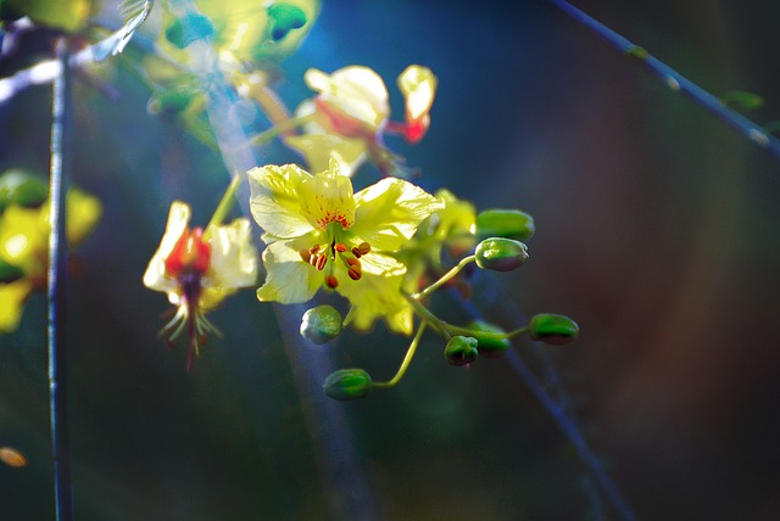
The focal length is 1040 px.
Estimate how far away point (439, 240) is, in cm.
13.3
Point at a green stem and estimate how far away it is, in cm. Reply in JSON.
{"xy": [484, 332], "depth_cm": 12.1}
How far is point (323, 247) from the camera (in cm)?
13.3
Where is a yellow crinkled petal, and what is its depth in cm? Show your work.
Pixel: (165, 251)
Endpoints: (157, 290), (180, 201)
Size in the image = sqrt((180 - 157)^2 + (290 - 201)^2) = 92 px
True size ≈ 1.1 cm
Distance = focal length * true size / size in the image = 1040 * 1.1 / 92 = 12.4 cm
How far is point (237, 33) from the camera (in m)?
0.13
